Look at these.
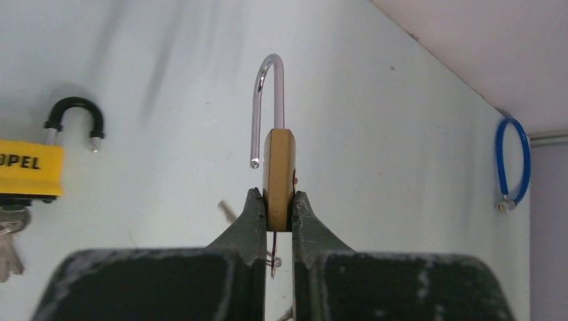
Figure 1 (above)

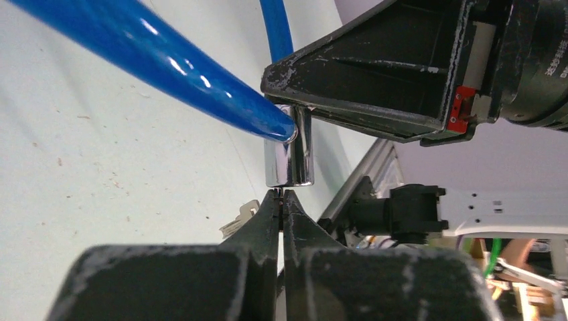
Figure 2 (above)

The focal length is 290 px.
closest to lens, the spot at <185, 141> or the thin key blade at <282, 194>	The thin key blade at <282, 194>
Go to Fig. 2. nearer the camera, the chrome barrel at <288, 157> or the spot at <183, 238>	The chrome barrel at <288, 157>
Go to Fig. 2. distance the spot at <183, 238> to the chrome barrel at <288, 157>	0.174 m
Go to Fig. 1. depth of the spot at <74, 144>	0.214 m
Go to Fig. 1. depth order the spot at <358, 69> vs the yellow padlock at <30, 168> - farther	The spot at <358, 69>
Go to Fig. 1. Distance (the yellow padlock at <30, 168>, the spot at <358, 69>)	0.365 m
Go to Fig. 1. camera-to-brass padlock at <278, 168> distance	0.124 m
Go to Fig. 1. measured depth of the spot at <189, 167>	0.262 m
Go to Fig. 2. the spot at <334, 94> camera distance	0.130 m
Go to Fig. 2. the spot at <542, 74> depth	0.124 m
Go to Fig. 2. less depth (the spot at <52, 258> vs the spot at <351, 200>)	The spot at <52, 258>
